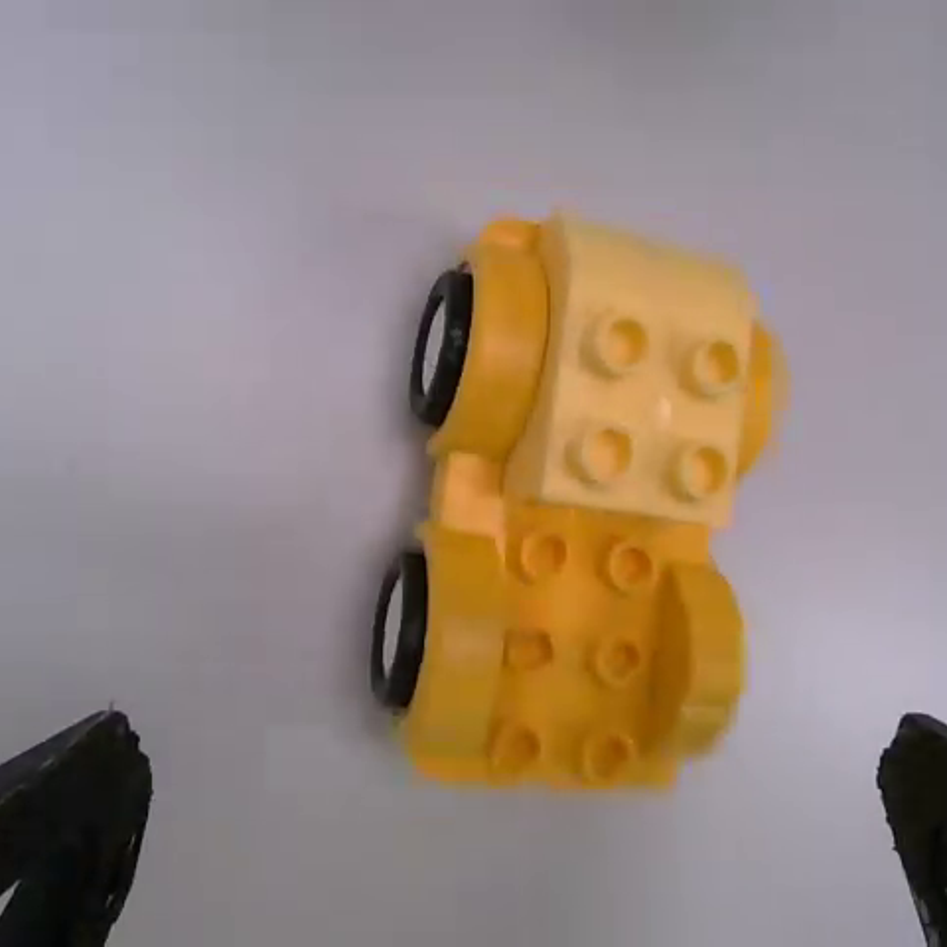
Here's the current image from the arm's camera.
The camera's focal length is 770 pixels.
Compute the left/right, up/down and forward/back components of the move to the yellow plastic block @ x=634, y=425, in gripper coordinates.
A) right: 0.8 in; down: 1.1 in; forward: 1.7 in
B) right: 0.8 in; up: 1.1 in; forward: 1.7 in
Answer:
B) right: 0.8 in; up: 1.1 in; forward: 1.7 in
